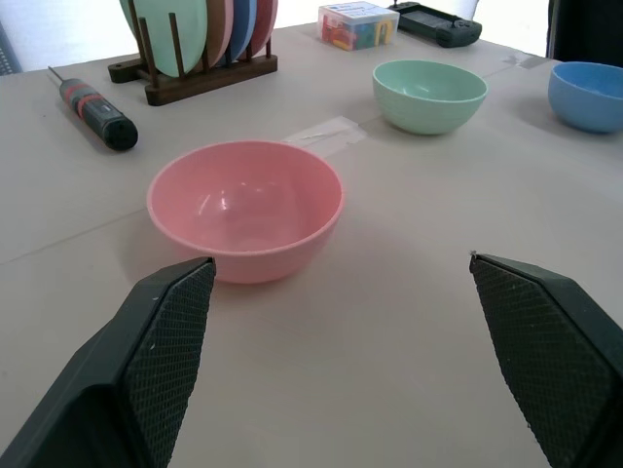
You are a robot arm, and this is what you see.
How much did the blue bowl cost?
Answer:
Can't tell from the photo.
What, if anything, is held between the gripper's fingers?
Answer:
Nothing is held between the fingers.
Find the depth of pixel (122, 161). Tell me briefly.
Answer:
15.0 in from the camera.
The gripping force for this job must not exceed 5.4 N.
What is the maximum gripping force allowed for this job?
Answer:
The maximum gripping force allowed is 5.4 N.
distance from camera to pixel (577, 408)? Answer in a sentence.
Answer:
It's about 2.5 in away.
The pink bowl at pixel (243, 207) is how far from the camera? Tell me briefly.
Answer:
Around 12.5 in.
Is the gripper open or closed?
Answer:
Open.
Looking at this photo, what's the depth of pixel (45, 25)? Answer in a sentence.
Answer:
Pixel (45, 25) sits about 24.9 in away.
